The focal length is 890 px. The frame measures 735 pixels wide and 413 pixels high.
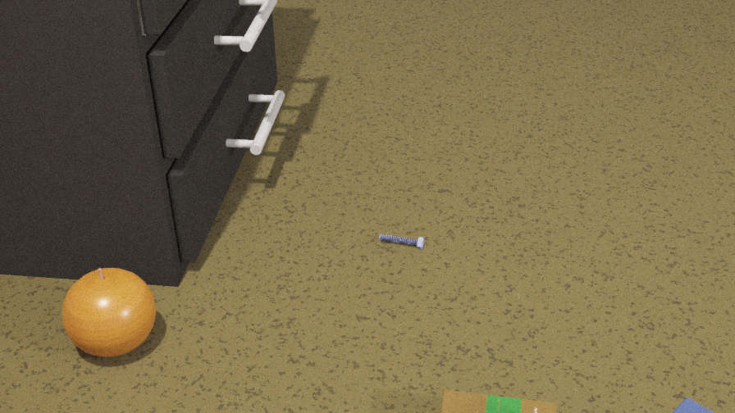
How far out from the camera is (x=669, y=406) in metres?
0.65

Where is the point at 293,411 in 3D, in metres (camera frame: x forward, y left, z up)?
(0.646, 0.054, -0.149)

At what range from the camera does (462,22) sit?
1230 mm

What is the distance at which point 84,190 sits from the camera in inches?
28.27

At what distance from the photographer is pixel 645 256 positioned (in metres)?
0.79

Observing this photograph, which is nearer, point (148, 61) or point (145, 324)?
point (145, 324)

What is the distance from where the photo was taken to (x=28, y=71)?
2.171 feet

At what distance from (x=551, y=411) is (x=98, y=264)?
39.7 cm

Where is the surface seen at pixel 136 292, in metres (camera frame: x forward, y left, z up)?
(0.674, 0.174, -0.065)

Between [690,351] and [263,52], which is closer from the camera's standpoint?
[690,351]

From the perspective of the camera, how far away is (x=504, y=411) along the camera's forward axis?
23.80 inches

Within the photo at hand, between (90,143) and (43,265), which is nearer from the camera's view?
(90,143)

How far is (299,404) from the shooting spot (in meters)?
0.65

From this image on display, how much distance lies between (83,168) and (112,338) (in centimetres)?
14.0

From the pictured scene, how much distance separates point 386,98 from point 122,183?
0.41 metres

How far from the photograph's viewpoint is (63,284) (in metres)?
0.77

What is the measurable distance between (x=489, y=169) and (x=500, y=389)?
1.014ft
